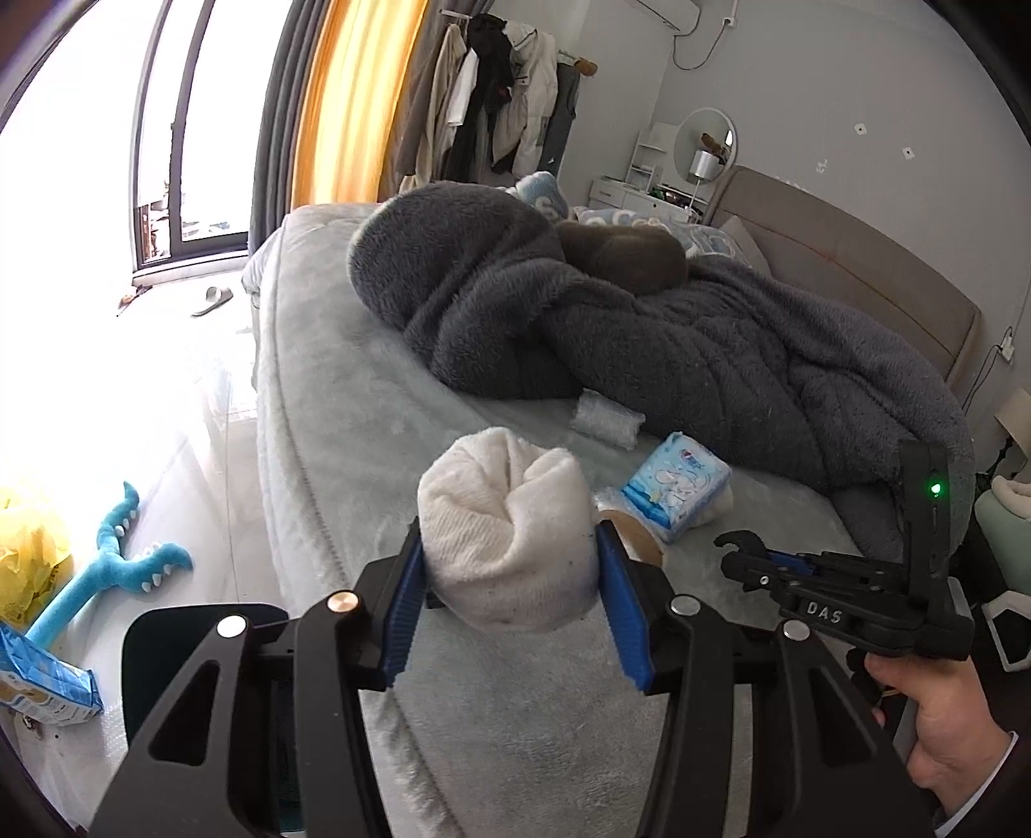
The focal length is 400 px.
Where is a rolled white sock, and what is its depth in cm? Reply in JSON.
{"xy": [510, 529], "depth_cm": 9.9}
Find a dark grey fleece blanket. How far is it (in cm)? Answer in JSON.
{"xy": [645, 323], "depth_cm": 33.7}
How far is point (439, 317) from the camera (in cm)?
33.6
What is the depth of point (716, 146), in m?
1.732
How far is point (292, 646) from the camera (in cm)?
6.4
